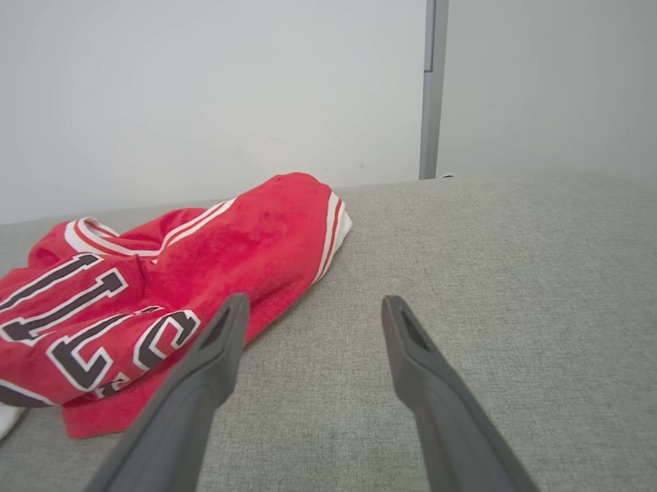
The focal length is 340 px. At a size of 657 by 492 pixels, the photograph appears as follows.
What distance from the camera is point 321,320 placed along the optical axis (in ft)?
0.724

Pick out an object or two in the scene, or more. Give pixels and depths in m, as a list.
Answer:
- pale wall (147,89): 0.541 m
- garment (162,286): 0.195 m

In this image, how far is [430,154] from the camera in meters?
0.613

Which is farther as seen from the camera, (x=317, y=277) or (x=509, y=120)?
(x=509, y=120)

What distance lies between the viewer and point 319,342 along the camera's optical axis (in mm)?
207

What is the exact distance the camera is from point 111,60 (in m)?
0.515

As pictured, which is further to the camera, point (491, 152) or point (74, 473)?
point (491, 152)

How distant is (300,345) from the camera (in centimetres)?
20.6

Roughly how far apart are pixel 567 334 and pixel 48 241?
343 mm

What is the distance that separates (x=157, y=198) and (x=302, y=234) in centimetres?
52.5

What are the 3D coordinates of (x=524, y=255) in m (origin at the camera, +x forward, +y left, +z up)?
(0.264, -0.148, -0.008)

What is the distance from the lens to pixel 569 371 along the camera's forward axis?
0.181 m

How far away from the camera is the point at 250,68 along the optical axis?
1.726ft

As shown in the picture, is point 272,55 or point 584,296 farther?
point 272,55

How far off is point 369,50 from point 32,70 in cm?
55.4

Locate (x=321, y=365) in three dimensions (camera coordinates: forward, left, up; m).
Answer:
(0.194, 0.004, -0.068)

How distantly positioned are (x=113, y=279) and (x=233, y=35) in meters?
0.462

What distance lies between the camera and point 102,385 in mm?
152
